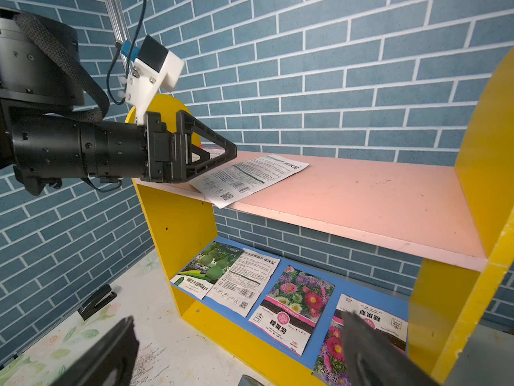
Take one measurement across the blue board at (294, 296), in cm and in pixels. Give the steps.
Real span: about 19.8 cm
Opposite edges: (276, 348), (306, 265)
Span in pixels = sqrt((306 - 276)^2 + (348 - 265)^2) = 88 px
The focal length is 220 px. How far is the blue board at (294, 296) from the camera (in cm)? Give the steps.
Distance from the camera = focal length * real span / span in pixels = 220 * 19.8 / 88 = 49.5 cm
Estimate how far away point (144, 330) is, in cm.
60.9
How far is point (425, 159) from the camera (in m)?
0.465
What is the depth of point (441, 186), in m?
0.279
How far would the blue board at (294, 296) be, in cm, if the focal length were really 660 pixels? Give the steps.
Distance from the camera = focal length * real span / span in pixels = 660 * 19.8 / 88 = 148.5 cm
